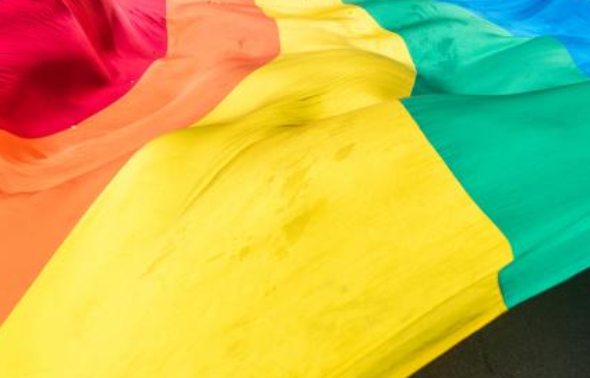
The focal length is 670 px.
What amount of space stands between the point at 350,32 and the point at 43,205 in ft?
11.4

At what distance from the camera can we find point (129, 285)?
213 cm

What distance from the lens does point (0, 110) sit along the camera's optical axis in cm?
380

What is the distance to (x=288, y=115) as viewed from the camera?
10.4ft

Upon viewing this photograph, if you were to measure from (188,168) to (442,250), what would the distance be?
1.07 m

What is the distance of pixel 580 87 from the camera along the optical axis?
2.76 metres

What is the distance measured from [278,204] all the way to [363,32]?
359 cm

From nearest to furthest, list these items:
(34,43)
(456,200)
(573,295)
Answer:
1. (456,200)
2. (573,295)
3. (34,43)

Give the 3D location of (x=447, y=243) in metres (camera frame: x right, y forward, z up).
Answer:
(0.45, 1.99, -0.16)

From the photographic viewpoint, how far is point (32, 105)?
4081 mm

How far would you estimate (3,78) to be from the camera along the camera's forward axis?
3981mm

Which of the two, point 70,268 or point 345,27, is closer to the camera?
point 70,268

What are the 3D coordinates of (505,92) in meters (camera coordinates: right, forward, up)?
(1.25, 3.95, 0.57)

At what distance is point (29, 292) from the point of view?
7.56 ft

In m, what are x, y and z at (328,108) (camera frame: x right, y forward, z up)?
(0.17, 3.41, 0.41)

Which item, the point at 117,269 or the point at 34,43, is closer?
the point at 117,269

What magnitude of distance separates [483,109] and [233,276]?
4.15 ft

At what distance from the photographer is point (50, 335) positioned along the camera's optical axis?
2069mm

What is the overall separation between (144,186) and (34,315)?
2.03ft

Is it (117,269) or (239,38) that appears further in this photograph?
(239,38)

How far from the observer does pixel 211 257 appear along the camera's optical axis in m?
2.14

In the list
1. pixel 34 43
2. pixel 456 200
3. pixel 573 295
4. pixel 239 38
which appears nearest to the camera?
pixel 456 200

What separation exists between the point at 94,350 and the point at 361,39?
13.0 ft
